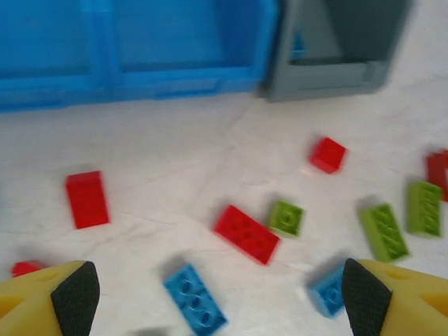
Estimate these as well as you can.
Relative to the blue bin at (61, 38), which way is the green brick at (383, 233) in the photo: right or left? right
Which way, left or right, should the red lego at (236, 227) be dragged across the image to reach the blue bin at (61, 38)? left
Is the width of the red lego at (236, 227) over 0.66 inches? yes
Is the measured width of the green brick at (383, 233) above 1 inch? yes
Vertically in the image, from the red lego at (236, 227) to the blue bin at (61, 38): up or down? up
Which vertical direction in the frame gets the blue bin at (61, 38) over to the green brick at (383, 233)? down
